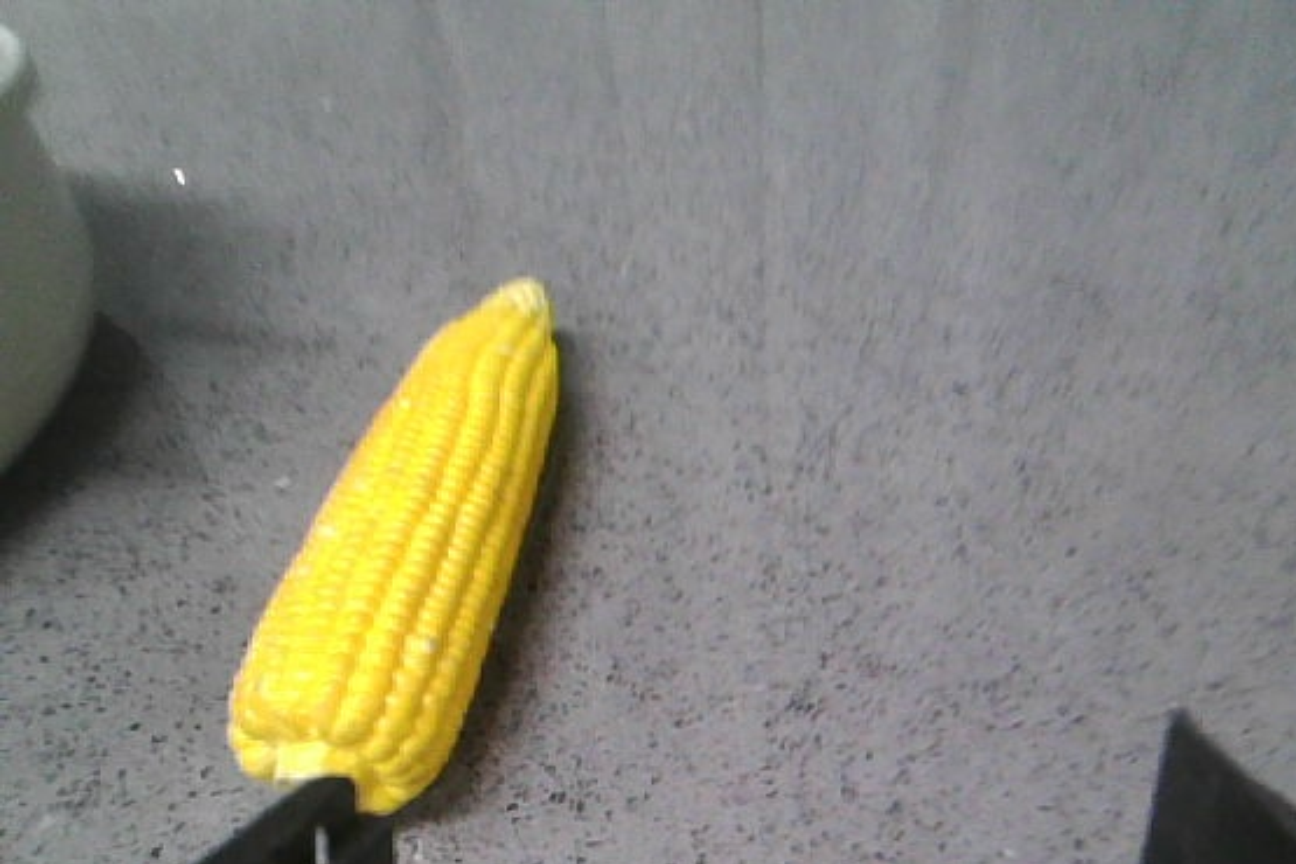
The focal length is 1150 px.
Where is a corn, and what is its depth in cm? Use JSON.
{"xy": [356, 683], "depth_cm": 24.7}
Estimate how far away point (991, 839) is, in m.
0.27
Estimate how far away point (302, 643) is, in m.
0.25
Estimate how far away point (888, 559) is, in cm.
32.7
